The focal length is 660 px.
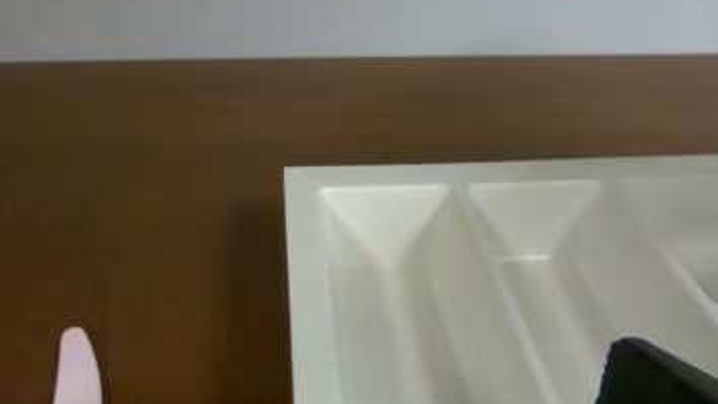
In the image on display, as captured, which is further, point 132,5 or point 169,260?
point 132,5

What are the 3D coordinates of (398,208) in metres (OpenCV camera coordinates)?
(0.021, 0.003, 0.366)

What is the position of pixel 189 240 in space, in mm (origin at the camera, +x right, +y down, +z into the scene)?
(-101, 23, 387)

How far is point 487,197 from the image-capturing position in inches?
14.51

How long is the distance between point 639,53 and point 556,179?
337 mm

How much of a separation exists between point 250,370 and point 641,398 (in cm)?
24.5

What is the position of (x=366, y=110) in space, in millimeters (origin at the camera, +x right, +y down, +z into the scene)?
(5, -74, 530)

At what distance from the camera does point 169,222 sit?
40.1 cm

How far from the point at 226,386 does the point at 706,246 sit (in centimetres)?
28.2

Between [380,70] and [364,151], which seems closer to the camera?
[364,151]

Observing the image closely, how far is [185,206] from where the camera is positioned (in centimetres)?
41.5

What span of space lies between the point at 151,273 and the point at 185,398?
0.296ft

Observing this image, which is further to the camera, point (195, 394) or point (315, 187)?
point (315, 187)

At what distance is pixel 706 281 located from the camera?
38.5 centimetres

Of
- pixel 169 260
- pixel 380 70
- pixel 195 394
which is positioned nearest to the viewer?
pixel 195 394

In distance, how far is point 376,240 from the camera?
37.4 cm

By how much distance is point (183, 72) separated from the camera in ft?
1.895

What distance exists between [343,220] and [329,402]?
141 millimetres

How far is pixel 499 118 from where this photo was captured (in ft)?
1.722

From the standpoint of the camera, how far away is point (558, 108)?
1.787ft

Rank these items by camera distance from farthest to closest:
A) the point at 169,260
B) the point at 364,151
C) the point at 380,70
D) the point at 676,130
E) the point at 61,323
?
the point at 380,70 > the point at 676,130 > the point at 364,151 > the point at 169,260 > the point at 61,323

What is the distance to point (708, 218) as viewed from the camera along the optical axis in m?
0.392

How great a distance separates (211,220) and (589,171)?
0.728 ft
